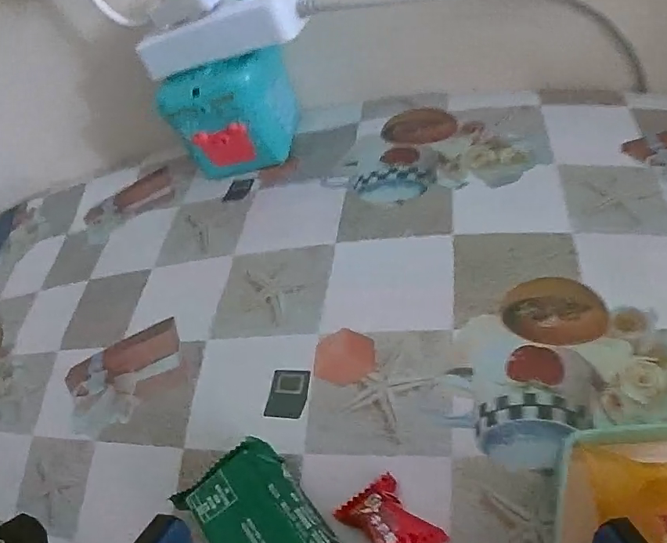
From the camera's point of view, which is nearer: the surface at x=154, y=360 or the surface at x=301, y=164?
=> the surface at x=154, y=360
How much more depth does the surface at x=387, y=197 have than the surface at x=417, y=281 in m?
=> 0.047 m
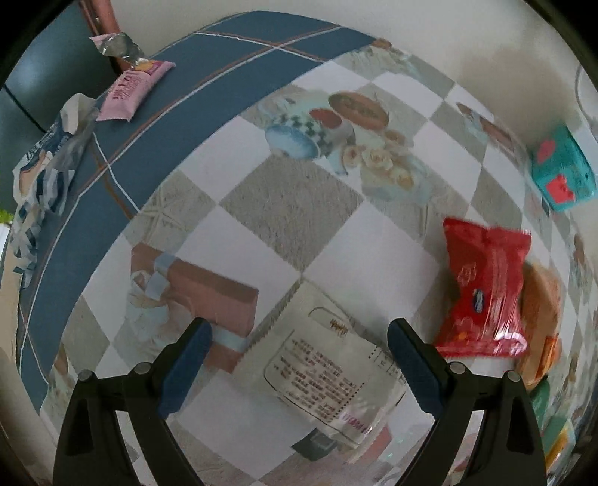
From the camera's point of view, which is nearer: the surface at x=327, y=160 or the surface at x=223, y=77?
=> the surface at x=327, y=160
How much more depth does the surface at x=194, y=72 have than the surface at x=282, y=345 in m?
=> 0.062 m
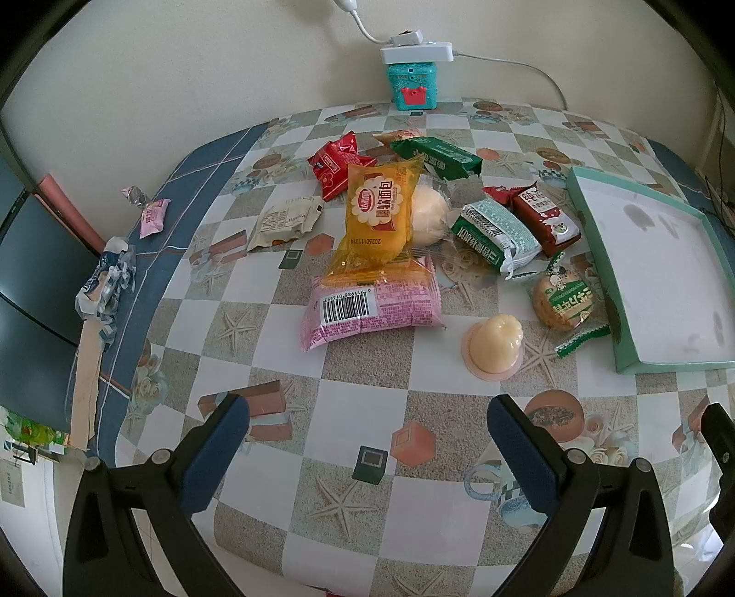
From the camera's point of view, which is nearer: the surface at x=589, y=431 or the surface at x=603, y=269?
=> the surface at x=589, y=431
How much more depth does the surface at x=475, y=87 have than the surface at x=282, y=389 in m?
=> 0.154 m
